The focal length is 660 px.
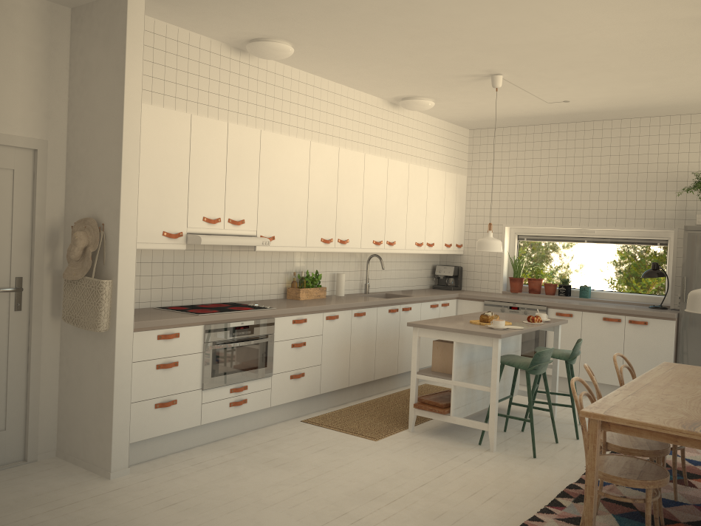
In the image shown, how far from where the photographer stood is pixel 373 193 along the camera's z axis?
642 centimetres

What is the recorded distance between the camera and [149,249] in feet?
14.5

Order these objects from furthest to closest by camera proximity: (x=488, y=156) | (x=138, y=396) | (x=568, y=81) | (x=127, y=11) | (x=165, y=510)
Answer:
(x=488, y=156), (x=568, y=81), (x=138, y=396), (x=127, y=11), (x=165, y=510)

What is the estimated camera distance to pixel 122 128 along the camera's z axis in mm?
3884

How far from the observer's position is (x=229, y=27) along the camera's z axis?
14.6 ft

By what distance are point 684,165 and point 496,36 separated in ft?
10.7

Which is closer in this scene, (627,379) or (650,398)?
(650,398)

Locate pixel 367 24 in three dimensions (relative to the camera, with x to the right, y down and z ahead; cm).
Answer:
(11, -156, 425)

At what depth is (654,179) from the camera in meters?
6.71

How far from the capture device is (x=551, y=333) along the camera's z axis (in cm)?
681

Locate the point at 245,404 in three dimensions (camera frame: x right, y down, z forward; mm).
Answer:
(-777, 1048, 4884)

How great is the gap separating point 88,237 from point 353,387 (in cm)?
292

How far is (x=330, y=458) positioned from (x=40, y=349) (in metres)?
2.01

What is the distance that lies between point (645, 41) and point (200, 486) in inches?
158

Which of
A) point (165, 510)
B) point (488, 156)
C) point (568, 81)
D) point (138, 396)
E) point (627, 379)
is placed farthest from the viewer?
point (488, 156)

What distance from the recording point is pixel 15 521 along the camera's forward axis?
3356 mm

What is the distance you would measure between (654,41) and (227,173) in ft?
10.2

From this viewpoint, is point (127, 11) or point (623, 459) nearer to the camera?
point (623, 459)

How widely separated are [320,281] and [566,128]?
3.29 meters

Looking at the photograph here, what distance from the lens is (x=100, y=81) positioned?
4.02 m

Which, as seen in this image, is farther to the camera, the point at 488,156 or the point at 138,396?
the point at 488,156

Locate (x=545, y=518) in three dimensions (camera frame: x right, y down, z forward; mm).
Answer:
(1067, 1395, 3585)

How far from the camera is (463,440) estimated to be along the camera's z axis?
4999 millimetres
